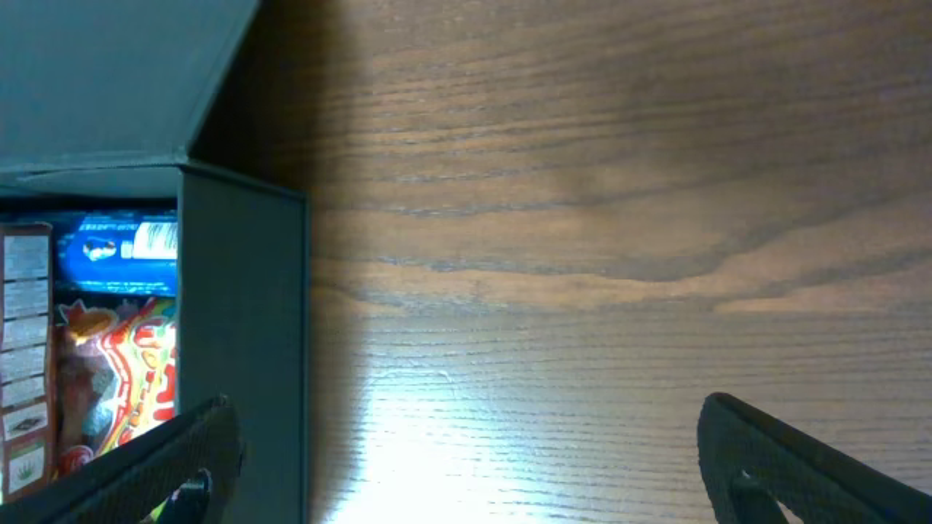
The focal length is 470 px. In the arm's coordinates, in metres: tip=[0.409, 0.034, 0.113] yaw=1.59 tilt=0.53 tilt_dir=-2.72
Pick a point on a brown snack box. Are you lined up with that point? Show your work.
Brown snack box: at (26, 380)
Spot straight below the gripper: (523, 350)
Offset right in the picture ≈ -0.220 m
Offset up in the picture ≈ -0.015 m
Picture right, in the arm's axes = (cos(yaw), sin(yaw)) = (cos(1.59), sin(1.59)) = (-0.019, 1.000)
Picture up, in the arm's axes = (-sin(yaw), cos(yaw)) = (-1.000, -0.019)
Move = offset right × picture right + offset up × picture up = -0.220 × (-0.019, 1.000) + (-0.015) × (-1.000, -0.019) = (0.019, -0.220) m
Target = tip + move = (0.409, 0.034) + (0.019, -0.220) = (0.428, -0.186) m
Length of the move = √(0.019² + (-0.220)²) = 0.221 m
Lined up (within 0.02 m)? 0.221 ≥ 0.02, so no
